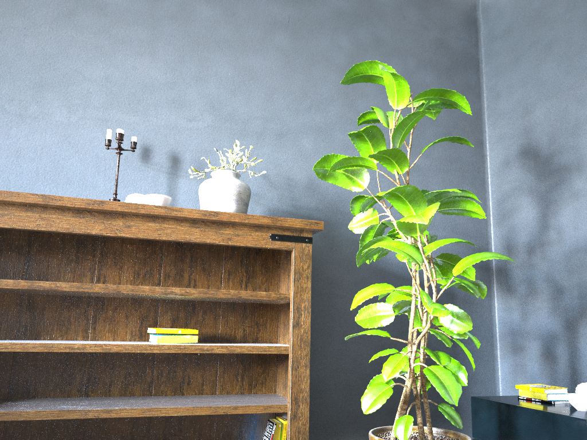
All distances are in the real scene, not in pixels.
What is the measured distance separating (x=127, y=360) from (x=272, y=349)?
0.68 metres

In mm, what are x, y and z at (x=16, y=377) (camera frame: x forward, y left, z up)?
(2171, 1182, -638)

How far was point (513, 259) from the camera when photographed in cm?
299

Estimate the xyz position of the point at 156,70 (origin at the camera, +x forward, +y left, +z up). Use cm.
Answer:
(266, 72, 82)

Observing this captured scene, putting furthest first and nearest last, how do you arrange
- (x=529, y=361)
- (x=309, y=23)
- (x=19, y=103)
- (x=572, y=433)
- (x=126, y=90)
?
1. (x=309, y=23)
2. (x=529, y=361)
3. (x=126, y=90)
4. (x=19, y=103)
5. (x=572, y=433)

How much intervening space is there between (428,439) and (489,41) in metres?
2.61

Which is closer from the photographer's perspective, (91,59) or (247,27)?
(91,59)

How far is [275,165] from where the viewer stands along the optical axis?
9.14ft

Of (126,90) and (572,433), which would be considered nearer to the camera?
(572,433)

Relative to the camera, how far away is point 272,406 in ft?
7.07

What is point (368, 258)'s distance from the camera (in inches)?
85.8

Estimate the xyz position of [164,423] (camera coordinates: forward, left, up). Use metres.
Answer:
(2.33, 0.59, -0.90)

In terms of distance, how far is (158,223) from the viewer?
2.10 m

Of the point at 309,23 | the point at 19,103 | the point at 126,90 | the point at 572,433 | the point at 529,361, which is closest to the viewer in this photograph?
the point at 572,433

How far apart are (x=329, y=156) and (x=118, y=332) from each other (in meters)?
1.25

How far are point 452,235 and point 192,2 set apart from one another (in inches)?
79.3

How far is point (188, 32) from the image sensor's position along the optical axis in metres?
2.76

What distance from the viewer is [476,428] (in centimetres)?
240

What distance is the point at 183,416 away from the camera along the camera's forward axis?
93.0 inches

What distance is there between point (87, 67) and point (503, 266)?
257cm

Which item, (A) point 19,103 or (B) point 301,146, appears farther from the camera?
(B) point 301,146

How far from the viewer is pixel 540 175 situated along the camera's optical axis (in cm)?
285

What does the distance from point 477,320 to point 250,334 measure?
4.63 feet
